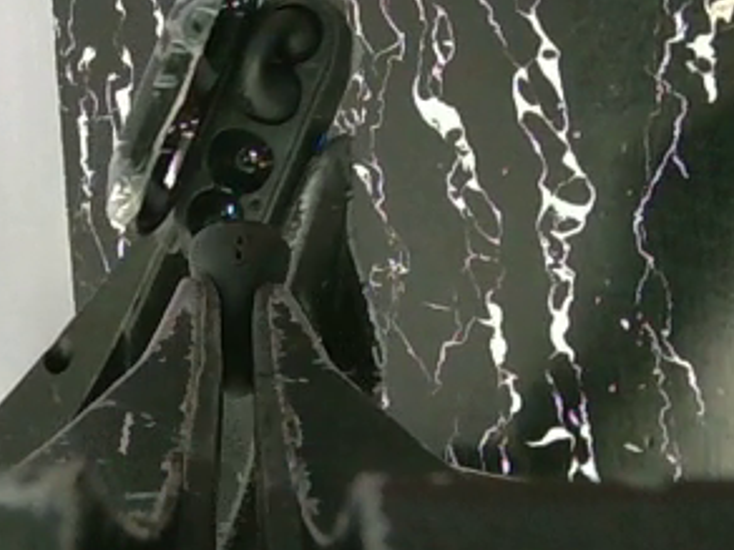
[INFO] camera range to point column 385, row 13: 19 inches
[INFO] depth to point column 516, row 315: 19 inches
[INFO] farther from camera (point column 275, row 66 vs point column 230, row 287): point column 275, row 66
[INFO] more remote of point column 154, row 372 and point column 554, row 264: point column 554, row 264
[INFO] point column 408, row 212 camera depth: 20 inches
